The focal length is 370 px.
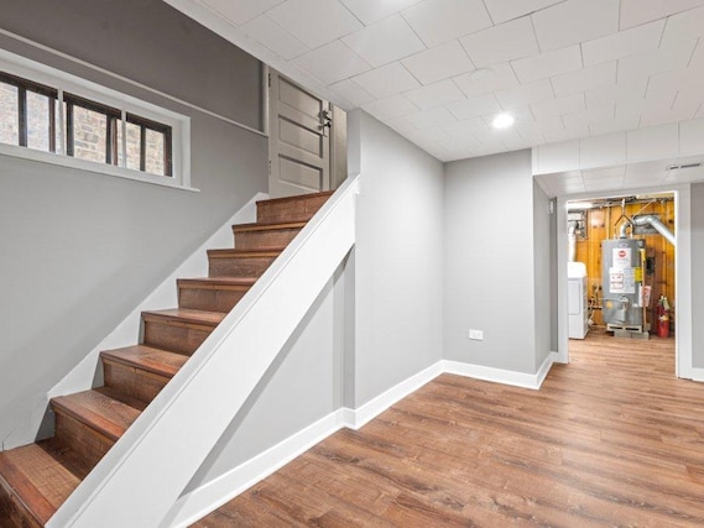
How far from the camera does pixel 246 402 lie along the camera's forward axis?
2013 mm

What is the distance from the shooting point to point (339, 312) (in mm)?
2714

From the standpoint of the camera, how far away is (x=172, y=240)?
8.59ft

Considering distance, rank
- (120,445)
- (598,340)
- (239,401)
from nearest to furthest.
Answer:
(120,445)
(239,401)
(598,340)

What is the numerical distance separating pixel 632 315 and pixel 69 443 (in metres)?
7.62

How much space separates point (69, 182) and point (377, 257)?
2.03 m

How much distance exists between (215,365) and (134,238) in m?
1.29

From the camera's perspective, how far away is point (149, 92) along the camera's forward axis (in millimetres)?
2522

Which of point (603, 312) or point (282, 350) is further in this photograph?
point (603, 312)

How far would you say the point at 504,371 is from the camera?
3.69 metres

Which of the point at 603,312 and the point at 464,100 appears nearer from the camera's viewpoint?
the point at 464,100

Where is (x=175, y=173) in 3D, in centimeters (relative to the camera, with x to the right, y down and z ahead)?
(-131, -67, 275)

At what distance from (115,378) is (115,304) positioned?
1.51 feet

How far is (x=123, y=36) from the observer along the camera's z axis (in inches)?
94.5

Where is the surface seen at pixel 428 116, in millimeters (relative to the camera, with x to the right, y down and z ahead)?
(605, -1155, 2867)

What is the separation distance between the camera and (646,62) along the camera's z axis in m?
2.07

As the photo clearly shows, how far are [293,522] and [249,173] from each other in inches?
101

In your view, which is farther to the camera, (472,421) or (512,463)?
(472,421)

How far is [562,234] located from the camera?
451 cm

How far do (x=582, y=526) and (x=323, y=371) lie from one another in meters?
1.63

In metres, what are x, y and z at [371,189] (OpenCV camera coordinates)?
(0.16, -0.58, 2.86)

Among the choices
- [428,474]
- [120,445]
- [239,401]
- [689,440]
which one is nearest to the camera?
[120,445]

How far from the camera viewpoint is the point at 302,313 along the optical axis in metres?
2.12
